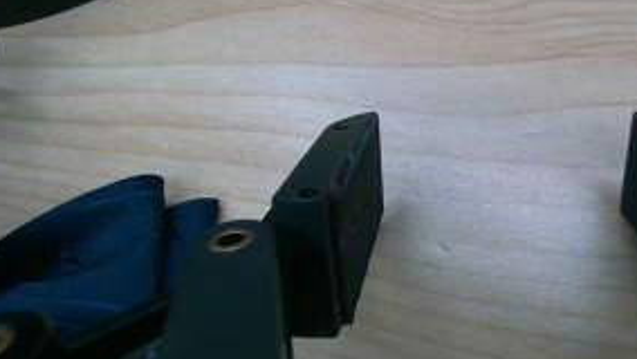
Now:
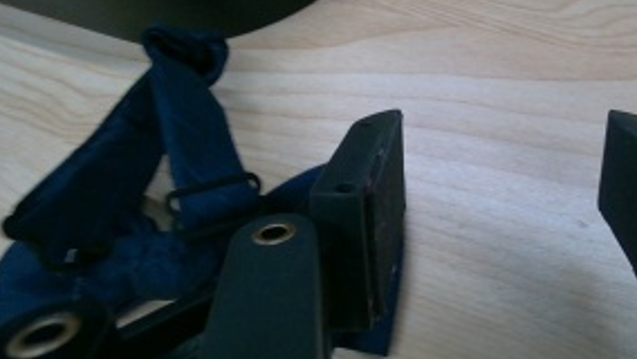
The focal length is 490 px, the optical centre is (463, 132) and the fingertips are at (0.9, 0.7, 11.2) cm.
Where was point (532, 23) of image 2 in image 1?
out of view
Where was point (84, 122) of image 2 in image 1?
out of view
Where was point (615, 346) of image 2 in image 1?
out of view
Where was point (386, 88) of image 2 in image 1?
[216, 83]
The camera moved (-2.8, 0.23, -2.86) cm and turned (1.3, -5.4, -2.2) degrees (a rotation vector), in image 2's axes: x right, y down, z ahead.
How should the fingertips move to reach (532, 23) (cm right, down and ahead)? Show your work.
Match in image 1: out of view, so can't triangulate
Depth: about 17.5 cm
Right of the camera = (x - centre x) * depth / focal length = (532 - 463) * 17.5 / 490 = 2.5 cm
Down from the camera = (y - centre y) * depth / focal length = (23 - 132) * 17.5 / 490 = -3.9 cm
From the fingertips = (right, down, depth) - fingertips = (2.5, -3.9, 17.5) - (0.9, 0.7, 11.2) = (1.6, -4.6, 6.3) cm
Between the fingers? no
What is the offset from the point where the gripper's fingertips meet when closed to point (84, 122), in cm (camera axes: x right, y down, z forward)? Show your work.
Match in image 1: out of view, so can't triangulate
Depth: about 17.4 cm
Right of the camera = (x - centre x) * depth / focal length = (84 - 463) * 17.4 / 490 = -13.5 cm
Down from the camera = (y - centre y) * depth / focal length = (122 - 132) * 17.4 / 490 = -0.4 cm
From the fingertips = (right, down, depth) - fingertips = (-13.5, -0.4, 17.4) - (0.9, 0.7, 11.2) = (-14.4, -1.1, 6.2) cm
Between the fingers? no
